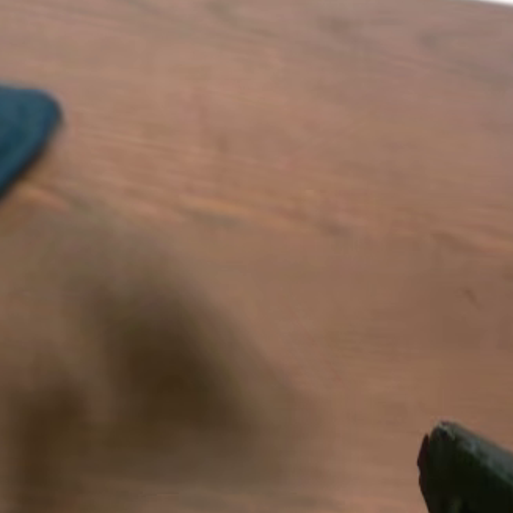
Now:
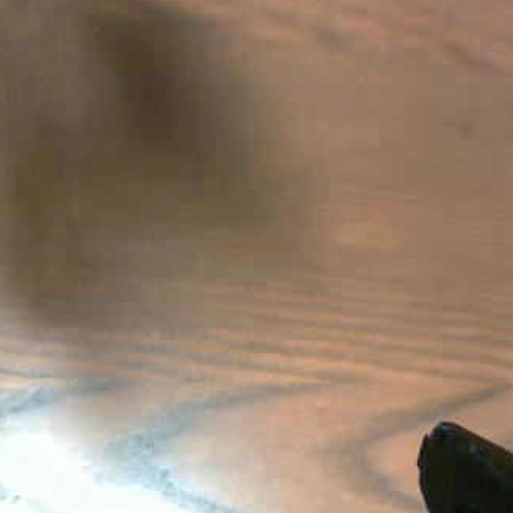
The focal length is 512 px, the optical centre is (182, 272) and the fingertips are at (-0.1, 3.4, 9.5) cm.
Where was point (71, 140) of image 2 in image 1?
[118, 309]
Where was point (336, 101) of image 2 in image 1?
[345, 275]
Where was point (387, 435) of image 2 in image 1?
out of view
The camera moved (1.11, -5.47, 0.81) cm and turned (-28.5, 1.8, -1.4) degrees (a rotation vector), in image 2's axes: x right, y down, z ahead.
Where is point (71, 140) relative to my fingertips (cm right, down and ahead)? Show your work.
Same point in image 1: (118, 309)
Lens distortion: small
With the camera's turn undone = (118, 309) rotated by (28.5, -1.8, 1.4) degrees = (97, 38)
Disparity in y = 38 - 140 = -102 px
Pixels from centre = 38 - 272 = -234 px
Depth = (focal length · move down - pixels from centre · move ahead) / disparity = (512 · (-5.47) - (-234) · 0.81) / (-102) = (-2800.64 - (-189.54)) / (-102) = -2611.1 / (-102) = 25.6 cm
Right of the camera = (x - centre x) · depth / focal length = (71 - 182) · 25.6 / 512 = -5.6 cm
Down from the camera = (y - centre y) · depth / focal length = (140 - 272) · 25.6 / 512 = -6.6 cm
From the fingertips = (right, down, depth) - fingertips = (-5.6, -6.6, 25.6) - (-0.1, 3.4, 9.5) = (-5.5, -10.0, 16.1) cm
Would closing now pinch that exact spot? no
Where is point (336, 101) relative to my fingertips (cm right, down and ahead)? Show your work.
Same point in image 1: (345, 275)
Lens distortion: small
With the camera's turn undone = (345, 275) rotated by (28.5, -1.8, 1.4) degrees = (350, 4)
Disparity in y = 4 - 101 = -97 px
Pixels from centre = 4 - 272 = -268 px
Depth = (focal length · move down - pixels from centre · move ahead) / disparity = (512 · (-5.47) - (-268) · 0.81) / (-97) = (-2800.64 - (-217.08)) / (-97) = -2583.56 / (-97) = 26.6 cm
Right of the camera ≈ 8.1 cm
Down from the camera ≈ -9.0 cm
From the fingertips = (right, down, depth) - fingertips = (8.1, -9.0, 26.6) - (-0.1, 3.4, 9.5) = (8.2, -12.4, 17.1) cm
Would closing now pinch that exact spot? no
